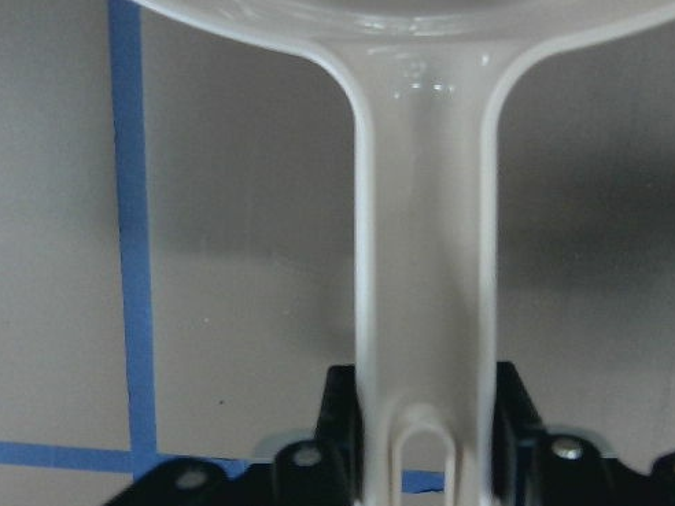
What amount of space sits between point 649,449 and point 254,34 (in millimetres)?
198

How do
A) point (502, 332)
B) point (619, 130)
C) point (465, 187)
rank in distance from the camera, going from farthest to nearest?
point (502, 332) → point (619, 130) → point (465, 187)

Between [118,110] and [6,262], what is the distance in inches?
2.69

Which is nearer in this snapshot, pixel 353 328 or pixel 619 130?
pixel 619 130

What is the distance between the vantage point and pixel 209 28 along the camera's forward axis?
16.6 cm

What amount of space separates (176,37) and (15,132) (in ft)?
0.204

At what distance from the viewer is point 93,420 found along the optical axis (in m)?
0.243

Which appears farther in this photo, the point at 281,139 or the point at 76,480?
the point at 76,480

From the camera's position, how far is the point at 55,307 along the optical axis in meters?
0.231

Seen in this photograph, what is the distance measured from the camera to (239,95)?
20.4 centimetres

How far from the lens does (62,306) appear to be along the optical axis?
0.231 m

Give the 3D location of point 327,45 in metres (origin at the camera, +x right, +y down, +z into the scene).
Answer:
(-0.002, -0.051, 0.156)

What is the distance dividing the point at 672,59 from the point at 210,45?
0.470 ft

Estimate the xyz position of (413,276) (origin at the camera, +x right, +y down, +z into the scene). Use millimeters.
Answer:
(19, 6, 157)

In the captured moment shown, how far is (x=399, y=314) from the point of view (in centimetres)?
15.7

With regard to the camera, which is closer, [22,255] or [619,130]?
[619,130]

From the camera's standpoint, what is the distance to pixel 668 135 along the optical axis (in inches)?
7.78

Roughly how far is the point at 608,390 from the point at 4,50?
0.231m

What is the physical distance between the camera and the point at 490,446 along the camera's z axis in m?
0.140

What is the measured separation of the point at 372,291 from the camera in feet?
0.513

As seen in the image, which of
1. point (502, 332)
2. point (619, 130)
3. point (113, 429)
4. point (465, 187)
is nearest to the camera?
point (465, 187)

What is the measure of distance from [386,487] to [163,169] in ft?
0.403

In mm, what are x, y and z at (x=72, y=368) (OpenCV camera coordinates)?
(-95, 41, 237)
